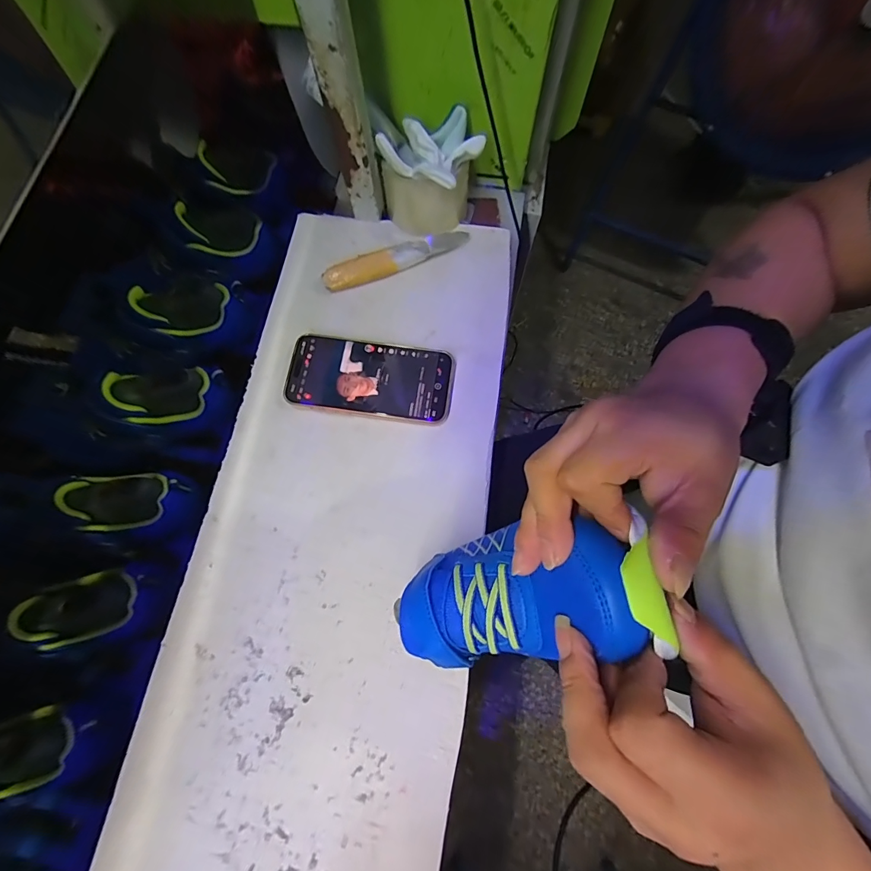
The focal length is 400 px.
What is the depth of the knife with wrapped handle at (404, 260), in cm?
44.9
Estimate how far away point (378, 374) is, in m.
0.405
